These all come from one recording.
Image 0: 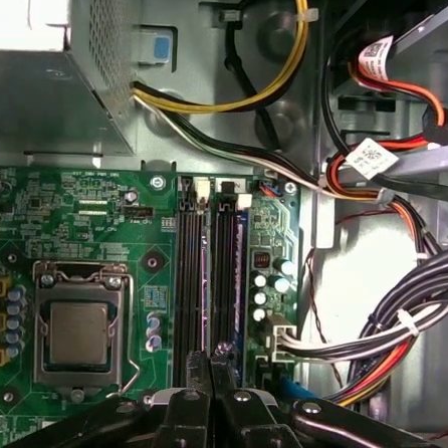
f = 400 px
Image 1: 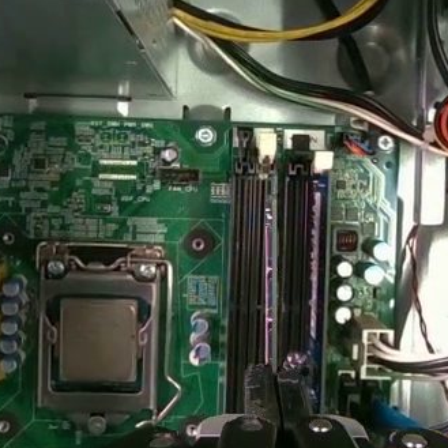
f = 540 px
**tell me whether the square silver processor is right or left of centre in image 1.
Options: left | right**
left

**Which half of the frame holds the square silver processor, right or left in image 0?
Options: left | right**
left

